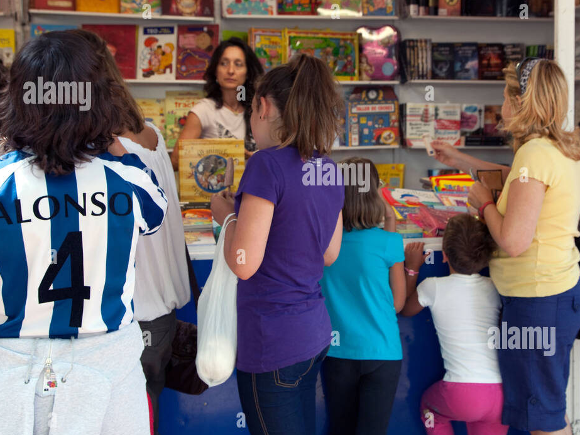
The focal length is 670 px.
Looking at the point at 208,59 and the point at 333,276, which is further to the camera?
the point at 208,59

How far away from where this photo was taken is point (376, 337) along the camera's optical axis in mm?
2037

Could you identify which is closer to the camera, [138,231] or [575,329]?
[138,231]

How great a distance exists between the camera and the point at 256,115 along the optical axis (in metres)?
1.72

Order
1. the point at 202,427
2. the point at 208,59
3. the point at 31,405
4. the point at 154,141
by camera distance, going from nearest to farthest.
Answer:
the point at 31,405 < the point at 154,141 < the point at 202,427 < the point at 208,59

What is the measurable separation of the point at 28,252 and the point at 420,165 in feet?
14.4

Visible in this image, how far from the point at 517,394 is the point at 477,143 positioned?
337 cm

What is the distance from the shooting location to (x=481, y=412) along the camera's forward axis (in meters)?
2.16

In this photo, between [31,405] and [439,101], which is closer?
[31,405]

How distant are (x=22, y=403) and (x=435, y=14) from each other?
4412 millimetres

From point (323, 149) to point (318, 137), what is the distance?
0.05m

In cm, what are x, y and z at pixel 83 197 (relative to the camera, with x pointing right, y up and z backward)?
(-40, 4, -133)

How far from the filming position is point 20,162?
1339 mm

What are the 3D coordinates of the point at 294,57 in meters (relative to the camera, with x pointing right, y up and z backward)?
(0.01, 0.42, -1.73)

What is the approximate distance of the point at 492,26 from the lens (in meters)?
5.26

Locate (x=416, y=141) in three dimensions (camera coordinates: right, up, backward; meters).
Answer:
(0.97, 0.58, -5.06)

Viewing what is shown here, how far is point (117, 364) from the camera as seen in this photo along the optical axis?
1383 millimetres

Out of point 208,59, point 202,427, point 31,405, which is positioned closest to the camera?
point 31,405

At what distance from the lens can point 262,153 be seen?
1627mm

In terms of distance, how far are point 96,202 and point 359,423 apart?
115 centimetres

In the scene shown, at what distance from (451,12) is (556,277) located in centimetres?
346

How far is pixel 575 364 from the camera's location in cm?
244

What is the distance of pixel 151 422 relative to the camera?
74.3 inches
